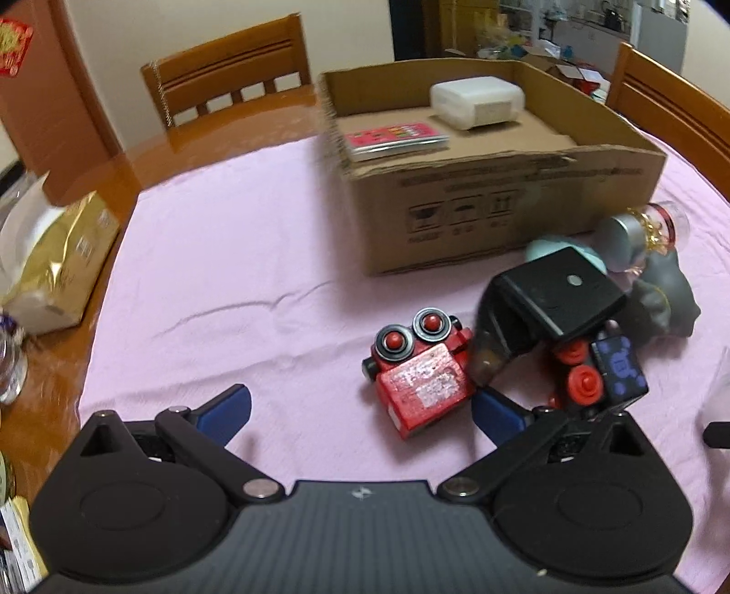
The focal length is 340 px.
Input: The cardboard box @ [502, 201] — depth in centimeters? A rough figure will do. Format: JSON
Output: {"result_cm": 18}
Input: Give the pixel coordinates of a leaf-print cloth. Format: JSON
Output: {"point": null}
